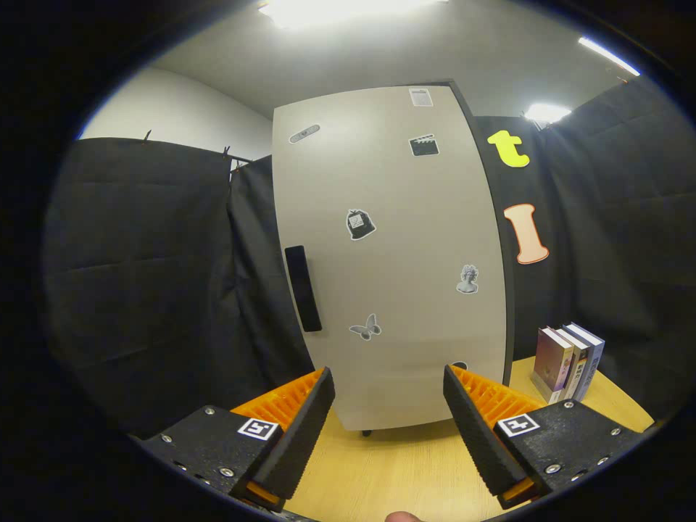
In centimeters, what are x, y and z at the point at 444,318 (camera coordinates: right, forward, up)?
(13.6, 31.2, -9.6)

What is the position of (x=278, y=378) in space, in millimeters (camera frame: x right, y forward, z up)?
(-340, 928, -594)

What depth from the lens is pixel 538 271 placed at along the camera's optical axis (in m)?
0.78

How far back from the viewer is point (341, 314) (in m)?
0.34

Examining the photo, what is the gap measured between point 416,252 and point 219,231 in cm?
103.1

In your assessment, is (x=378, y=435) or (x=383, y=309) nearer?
(x=383, y=309)

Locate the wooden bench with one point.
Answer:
(392,471)

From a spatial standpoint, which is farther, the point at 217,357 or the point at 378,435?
the point at 217,357

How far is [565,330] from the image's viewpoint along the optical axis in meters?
0.40

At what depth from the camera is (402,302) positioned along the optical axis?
0.32 meters

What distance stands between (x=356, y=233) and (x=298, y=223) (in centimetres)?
8.9

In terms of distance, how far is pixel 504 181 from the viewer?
0.84 metres

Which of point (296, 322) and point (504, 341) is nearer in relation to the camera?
point (504, 341)

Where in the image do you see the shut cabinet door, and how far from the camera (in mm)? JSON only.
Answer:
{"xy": [392, 254], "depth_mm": 321}

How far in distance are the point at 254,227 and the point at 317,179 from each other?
0.83m

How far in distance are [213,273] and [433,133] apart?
1010 millimetres

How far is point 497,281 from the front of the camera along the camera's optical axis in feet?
0.97

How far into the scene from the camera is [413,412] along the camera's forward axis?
1.083 ft

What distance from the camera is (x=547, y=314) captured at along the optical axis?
74.7cm
